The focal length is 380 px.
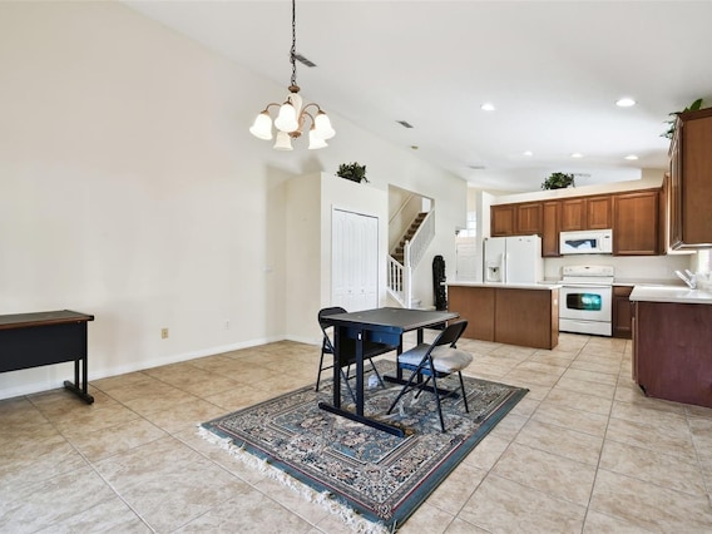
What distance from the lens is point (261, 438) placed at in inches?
99.4

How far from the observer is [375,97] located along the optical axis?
5.45 metres

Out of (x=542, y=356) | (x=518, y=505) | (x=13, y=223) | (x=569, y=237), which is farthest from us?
(x=569, y=237)

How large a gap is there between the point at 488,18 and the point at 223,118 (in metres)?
3.27

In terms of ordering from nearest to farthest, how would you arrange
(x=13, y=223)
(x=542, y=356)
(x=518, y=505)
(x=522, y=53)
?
(x=518, y=505), (x=13, y=223), (x=522, y=53), (x=542, y=356)

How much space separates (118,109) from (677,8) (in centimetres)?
512

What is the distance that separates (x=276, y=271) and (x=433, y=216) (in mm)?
4973

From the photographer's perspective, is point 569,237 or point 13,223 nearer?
point 13,223

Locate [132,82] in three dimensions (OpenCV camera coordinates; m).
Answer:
(-2.41, -1.99, 4.01)

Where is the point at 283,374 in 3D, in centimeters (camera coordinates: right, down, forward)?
(-77, 114, 401)

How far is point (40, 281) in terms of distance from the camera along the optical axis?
3.41 metres

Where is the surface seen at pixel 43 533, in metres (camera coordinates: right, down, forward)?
(-1.37, 1.17, 1.63)

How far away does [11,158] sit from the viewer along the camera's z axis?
324 centimetres

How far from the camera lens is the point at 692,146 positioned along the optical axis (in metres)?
3.30

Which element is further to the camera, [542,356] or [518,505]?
[542,356]

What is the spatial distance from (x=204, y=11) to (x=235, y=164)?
5.63ft

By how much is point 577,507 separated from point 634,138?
6.07m

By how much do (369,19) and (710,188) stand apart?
338cm

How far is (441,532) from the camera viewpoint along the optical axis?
1.68 meters

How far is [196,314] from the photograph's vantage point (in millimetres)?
4653

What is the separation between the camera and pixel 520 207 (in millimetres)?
7826

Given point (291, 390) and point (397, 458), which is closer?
point (397, 458)

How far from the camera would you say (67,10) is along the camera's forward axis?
353cm
